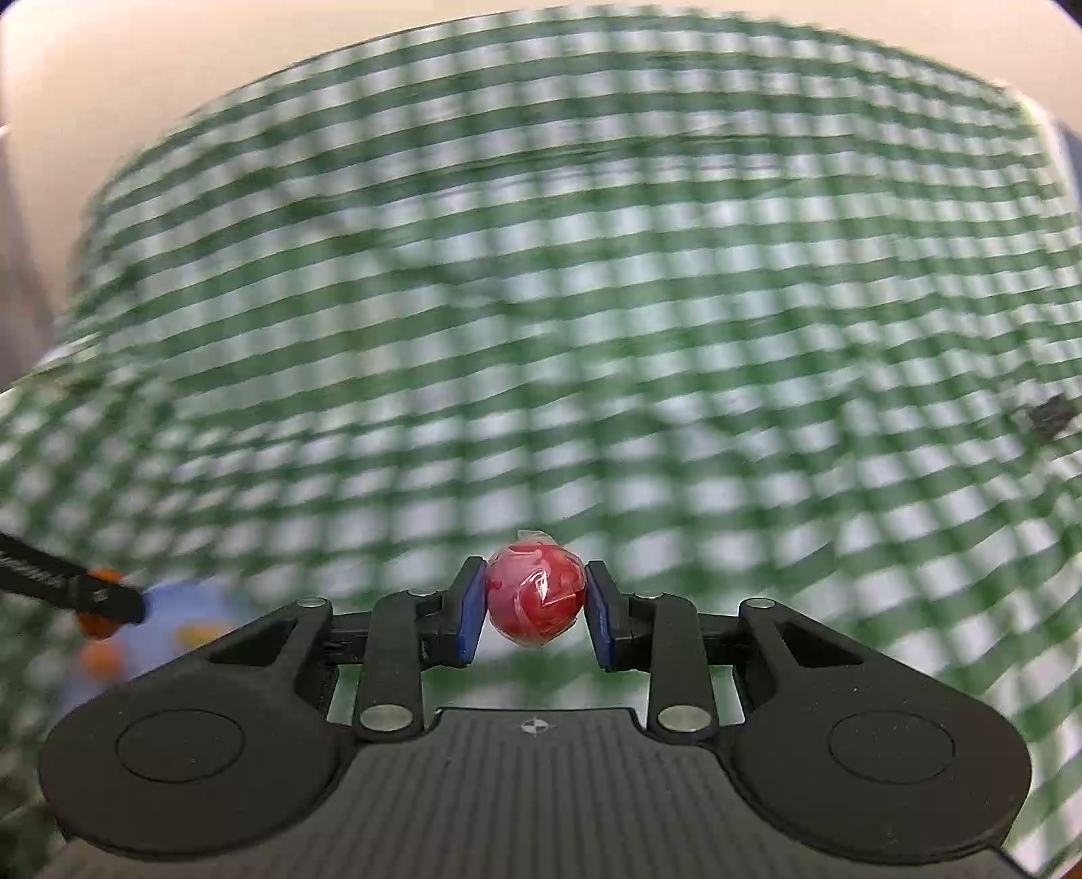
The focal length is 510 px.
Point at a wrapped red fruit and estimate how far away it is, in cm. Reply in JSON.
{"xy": [533, 602], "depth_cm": 12.6}
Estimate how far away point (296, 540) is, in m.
0.384
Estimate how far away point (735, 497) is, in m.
0.357
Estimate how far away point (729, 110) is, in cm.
46.4
